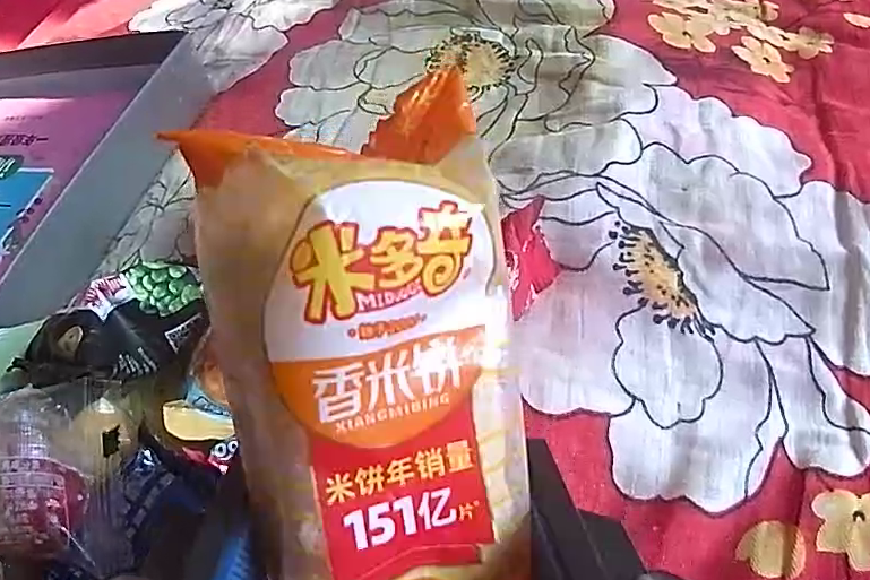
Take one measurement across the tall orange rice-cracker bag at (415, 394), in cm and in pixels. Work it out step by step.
True size: about 3.9 cm
Edges: (235, 420), (515, 381)
Size in pixels = sqrt((515 - 235)^2 + (420 - 381)^2) = 283 px
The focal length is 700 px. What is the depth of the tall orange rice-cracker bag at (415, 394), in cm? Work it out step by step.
Distance = focal length * true size / size in pixels = 700 * 3.9 / 283 = 9.6 cm
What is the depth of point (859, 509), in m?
0.13
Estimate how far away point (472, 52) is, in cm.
29.7
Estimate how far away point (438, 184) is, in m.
0.09
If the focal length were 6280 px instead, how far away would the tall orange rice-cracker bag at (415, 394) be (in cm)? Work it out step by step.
Distance = focal length * true size / size in pixels = 6280 * 3.9 / 283 = 86.5 cm
